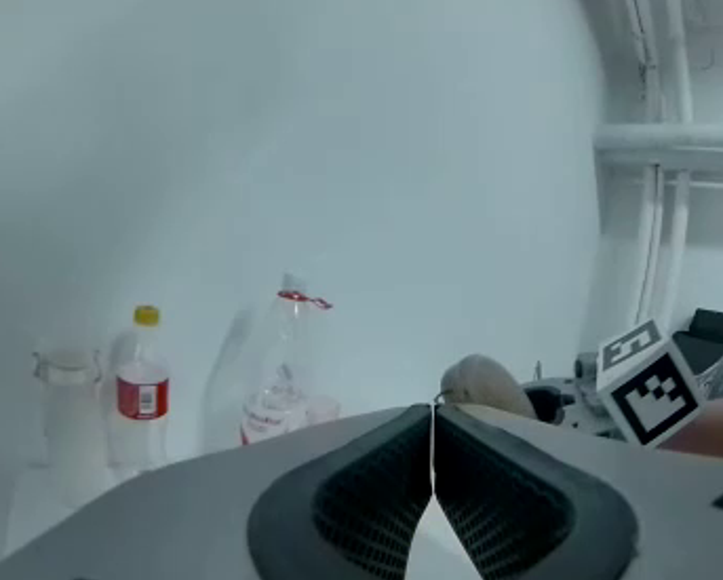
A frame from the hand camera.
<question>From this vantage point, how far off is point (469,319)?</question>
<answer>Approximately 875 millimeters.</answer>
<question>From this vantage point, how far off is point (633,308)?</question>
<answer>Approximately 1437 millimeters.</answer>
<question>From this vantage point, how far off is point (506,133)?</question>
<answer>Approximately 821 millimeters.</answer>
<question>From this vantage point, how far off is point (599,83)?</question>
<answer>Approximately 1304 millimeters.</answer>
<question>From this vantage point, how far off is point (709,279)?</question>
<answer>Approximately 1197 millimeters.</answer>
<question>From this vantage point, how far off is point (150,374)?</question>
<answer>Approximately 364 millimeters.</answer>
